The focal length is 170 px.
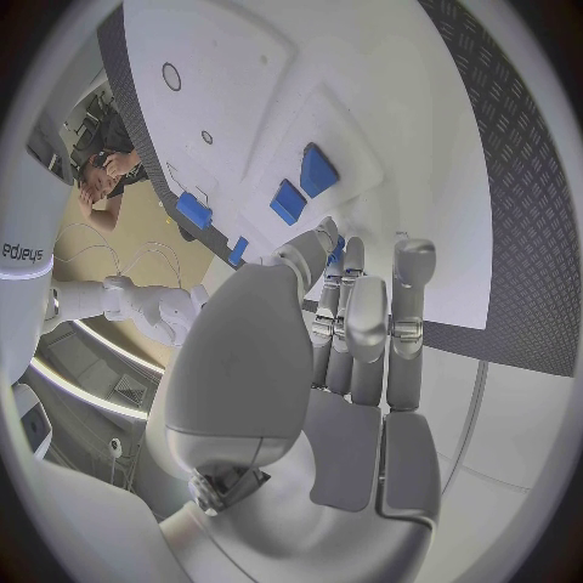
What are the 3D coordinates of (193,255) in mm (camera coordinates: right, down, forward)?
(-1202, -361, 1761)

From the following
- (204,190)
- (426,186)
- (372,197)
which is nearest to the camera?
(426,186)

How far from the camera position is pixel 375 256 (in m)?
0.13

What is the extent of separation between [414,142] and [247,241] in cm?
23.3

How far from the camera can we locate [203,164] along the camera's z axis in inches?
5.92

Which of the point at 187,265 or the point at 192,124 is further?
the point at 187,265

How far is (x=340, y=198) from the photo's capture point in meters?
0.10

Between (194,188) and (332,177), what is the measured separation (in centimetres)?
17.7

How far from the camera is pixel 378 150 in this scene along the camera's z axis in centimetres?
6.6

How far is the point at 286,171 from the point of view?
0.11 metres

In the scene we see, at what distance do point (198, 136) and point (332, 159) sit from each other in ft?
0.42

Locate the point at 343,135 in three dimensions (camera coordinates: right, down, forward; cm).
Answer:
(2.6, -6.6, 6.9)

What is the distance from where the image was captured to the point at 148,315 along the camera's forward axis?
0.28 meters

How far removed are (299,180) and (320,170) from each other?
29 millimetres

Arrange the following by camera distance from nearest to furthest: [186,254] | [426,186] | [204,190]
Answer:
[426,186]
[204,190]
[186,254]

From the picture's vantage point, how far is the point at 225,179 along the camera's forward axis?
0.503ft

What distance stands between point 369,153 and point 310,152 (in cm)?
3.3

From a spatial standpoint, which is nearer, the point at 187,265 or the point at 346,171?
the point at 346,171

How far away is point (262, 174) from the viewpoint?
0.12m

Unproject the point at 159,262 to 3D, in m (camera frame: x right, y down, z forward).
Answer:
(-1.667, -0.301, 1.652)

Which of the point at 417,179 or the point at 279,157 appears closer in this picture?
the point at 417,179

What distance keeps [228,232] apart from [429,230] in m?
0.31

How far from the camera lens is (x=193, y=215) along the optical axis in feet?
0.78
